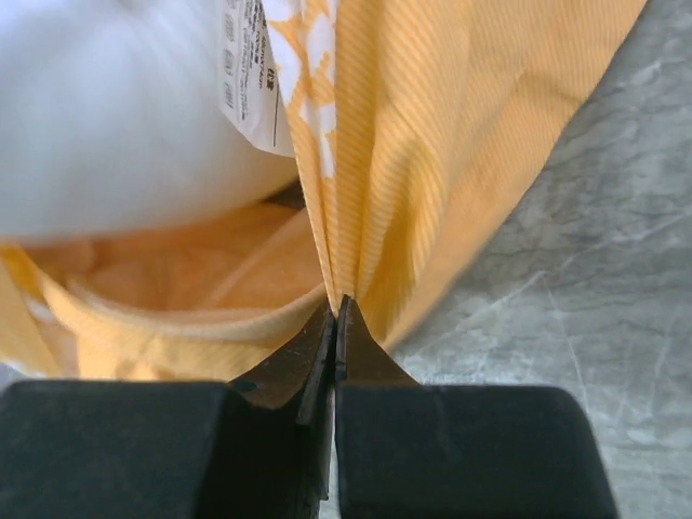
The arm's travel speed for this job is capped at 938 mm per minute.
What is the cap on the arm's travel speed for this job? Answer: 938 mm per minute
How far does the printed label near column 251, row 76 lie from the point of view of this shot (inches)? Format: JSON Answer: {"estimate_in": 5}
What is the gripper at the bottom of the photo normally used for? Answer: It is used for grasping and moving objects.
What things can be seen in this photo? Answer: A dark gripper, yellow-orange ribbed fabric, a soft-looking white object, a white printed label and a grey marbled surface are in view.
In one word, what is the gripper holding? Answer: Fabric
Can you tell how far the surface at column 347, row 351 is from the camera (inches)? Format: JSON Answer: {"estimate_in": 4}
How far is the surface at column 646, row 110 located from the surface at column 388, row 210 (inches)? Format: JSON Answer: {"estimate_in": 6}
